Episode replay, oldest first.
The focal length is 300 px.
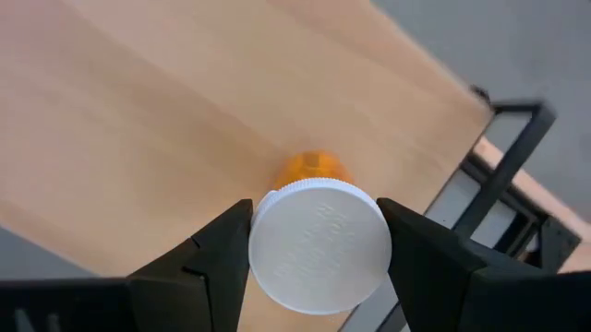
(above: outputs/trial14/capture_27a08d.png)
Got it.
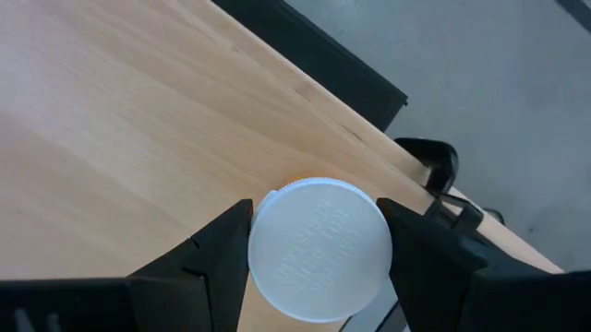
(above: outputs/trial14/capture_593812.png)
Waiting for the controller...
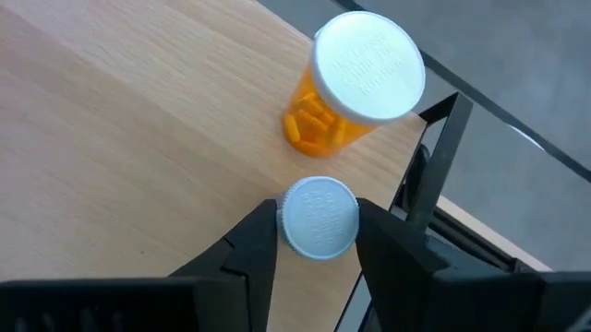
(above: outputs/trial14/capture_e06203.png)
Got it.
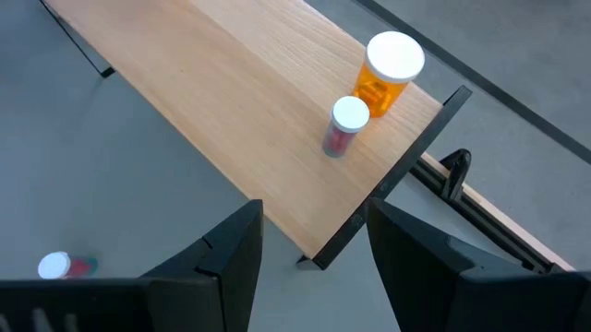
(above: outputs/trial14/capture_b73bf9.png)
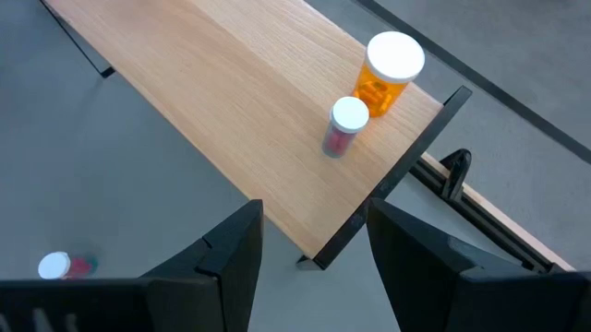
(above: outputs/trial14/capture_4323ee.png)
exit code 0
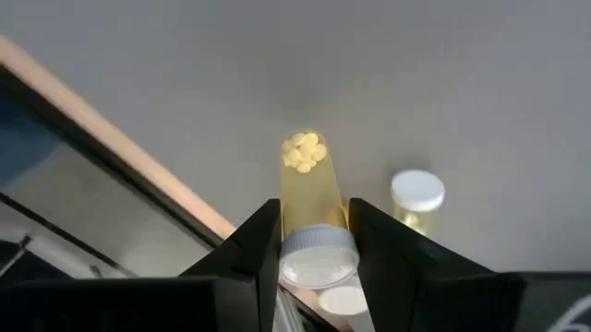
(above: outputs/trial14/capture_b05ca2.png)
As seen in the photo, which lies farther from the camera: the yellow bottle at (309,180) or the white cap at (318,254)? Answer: Farther: the yellow bottle
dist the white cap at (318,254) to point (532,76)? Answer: Roughly 12.6 centimeters.
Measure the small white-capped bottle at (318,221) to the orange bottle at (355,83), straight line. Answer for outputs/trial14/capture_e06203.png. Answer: Close to 4.9 centimeters.
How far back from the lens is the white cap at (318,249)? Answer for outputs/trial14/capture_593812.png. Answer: It's roughly 8.5 centimeters from the lens.
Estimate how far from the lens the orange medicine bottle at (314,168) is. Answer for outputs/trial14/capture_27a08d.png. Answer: 15.0 centimeters, roughly.
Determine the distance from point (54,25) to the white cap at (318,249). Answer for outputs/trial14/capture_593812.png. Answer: About 15.1 centimeters apart.
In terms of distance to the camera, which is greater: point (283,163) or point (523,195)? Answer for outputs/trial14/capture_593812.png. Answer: Point (523,195) is farther.
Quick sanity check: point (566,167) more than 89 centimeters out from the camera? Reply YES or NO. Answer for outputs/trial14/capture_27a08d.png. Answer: NO
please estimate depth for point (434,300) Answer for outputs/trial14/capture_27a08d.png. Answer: 7.3 centimeters from the camera.
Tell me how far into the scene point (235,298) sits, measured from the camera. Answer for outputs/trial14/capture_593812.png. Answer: The camera is 8.1 centimeters from point (235,298).
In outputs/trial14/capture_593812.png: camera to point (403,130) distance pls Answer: About 116.4 centimeters from the camera.
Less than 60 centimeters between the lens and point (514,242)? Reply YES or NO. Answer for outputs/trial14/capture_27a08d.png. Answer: YES
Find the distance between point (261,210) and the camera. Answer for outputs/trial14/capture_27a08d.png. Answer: The camera is 8.8 centimeters from point (261,210).
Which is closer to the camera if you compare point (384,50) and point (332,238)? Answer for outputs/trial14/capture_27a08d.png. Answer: point (332,238)
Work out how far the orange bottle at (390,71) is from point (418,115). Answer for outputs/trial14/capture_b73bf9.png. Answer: Around 8.1 centimeters, point to point.
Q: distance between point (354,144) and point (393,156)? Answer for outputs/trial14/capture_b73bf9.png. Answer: ~3.7 centimeters
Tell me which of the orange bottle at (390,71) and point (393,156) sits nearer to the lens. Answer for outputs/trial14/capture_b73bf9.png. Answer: Going with the orange bottle at (390,71).
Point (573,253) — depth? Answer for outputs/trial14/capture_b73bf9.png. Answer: 123.4 centimeters or so.
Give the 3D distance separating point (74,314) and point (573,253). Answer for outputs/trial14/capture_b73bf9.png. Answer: Approximately 172.4 centimeters.
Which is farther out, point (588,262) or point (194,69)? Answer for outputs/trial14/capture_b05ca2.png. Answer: My answer is point (588,262).
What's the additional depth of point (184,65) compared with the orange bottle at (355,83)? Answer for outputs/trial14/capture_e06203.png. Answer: Point (184,65) is farther by 5.4 centimeters.
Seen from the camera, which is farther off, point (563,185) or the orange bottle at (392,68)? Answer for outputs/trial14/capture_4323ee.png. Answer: Point (563,185) is deeper.
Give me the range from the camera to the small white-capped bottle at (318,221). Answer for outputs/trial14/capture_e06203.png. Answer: About 9.4 centimeters.
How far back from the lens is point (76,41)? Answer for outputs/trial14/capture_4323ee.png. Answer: About 46.9 centimeters.
